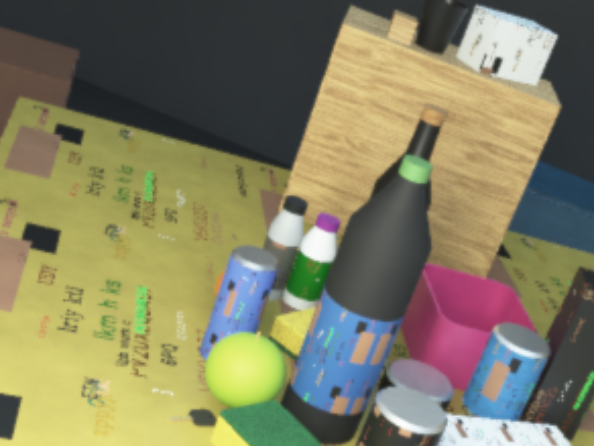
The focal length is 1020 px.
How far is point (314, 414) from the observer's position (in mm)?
1053

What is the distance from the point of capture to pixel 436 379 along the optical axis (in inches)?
46.99

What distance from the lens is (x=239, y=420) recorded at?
99.0 centimetres

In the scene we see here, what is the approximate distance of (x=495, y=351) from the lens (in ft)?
3.873

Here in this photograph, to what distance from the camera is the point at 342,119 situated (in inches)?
60.65

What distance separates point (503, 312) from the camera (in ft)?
4.573

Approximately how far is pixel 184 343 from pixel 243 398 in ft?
0.491

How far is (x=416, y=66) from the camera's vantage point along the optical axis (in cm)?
149.8

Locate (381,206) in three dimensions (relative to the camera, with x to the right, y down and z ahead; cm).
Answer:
(8.2, -1.6, 98.8)

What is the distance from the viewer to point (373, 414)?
37.92 inches

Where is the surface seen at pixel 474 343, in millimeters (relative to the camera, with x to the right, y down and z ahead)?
(218, 147, 1236)

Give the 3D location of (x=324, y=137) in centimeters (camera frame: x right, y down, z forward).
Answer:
(4.2, -12.9, 155.4)

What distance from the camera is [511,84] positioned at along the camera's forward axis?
151.6cm
